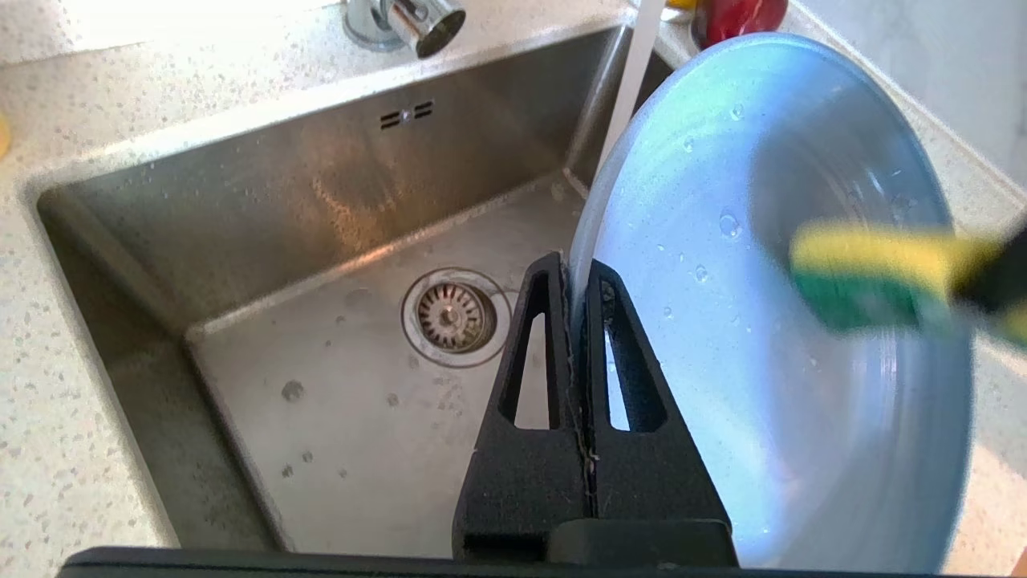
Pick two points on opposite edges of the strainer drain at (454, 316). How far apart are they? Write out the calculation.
True span: about 10.7 cm
Edge pixels: (438, 362), (472, 270)
Span in pixels = sqrt((472 - 438)^2 + (362 - 270)^2) = 98 px
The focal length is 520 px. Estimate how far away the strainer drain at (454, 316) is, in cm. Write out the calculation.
Distance = focal length * true span / span in pixels = 520 * 10.7 / 98 = 56.8 cm
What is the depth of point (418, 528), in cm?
43.7
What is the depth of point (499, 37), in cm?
41.0
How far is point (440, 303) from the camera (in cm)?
54.2
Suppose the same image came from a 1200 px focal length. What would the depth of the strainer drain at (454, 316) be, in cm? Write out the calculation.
Distance = focal length * true span / span in pixels = 1200 * 10.7 / 98 = 131.0 cm
